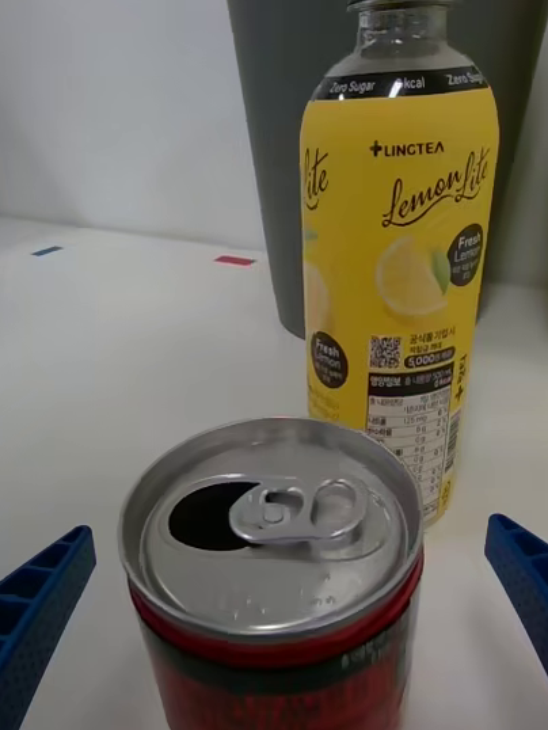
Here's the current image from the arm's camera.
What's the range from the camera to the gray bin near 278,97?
About 29.9 cm.
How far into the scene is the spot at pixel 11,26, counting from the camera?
About 63.0 cm.
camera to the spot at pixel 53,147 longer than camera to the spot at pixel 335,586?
Yes.
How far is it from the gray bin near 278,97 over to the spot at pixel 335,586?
About 28.6 cm.
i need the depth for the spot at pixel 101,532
About 23.3 cm.
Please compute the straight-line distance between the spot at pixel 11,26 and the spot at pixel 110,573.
About 67.5 cm.
